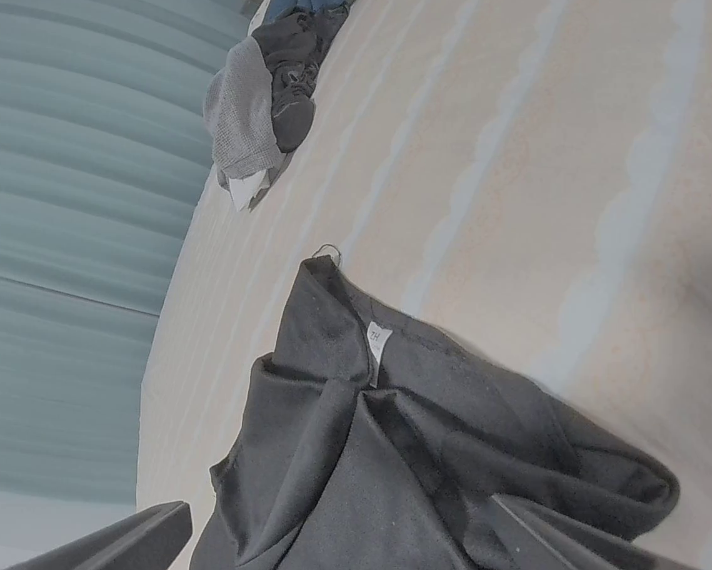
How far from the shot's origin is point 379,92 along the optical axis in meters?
0.255

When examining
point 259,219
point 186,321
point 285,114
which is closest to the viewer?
point 285,114

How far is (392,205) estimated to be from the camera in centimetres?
19.5

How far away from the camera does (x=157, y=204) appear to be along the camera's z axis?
1356 millimetres

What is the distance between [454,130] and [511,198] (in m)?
0.065

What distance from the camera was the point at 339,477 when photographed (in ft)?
0.459

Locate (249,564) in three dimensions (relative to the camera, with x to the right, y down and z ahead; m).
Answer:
(-0.072, 0.191, 0.165)

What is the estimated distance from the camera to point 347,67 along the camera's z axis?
337 millimetres

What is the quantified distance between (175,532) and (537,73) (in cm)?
23.3

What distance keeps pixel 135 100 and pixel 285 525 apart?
5.458ft

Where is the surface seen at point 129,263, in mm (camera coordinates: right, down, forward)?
(-1088, -140, 1368)

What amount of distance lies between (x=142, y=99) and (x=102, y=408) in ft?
5.452

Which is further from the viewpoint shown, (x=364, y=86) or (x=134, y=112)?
(x=134, y=112)

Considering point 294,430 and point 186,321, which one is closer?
point 294,430

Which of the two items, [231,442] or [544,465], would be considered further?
[231,442]

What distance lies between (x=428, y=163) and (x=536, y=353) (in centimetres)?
12.1

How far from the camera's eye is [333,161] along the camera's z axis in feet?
0.917

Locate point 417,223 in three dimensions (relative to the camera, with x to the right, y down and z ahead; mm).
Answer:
(33, -33, 173)

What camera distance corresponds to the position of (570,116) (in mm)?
118

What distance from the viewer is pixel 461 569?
3.11 inches

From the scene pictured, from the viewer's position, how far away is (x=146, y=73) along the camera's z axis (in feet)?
3.745

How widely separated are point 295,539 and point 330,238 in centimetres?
20.4

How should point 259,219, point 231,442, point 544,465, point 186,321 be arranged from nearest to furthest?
1. point 544,465
2. point 231,442
3. point 259,219
4. point 186,321
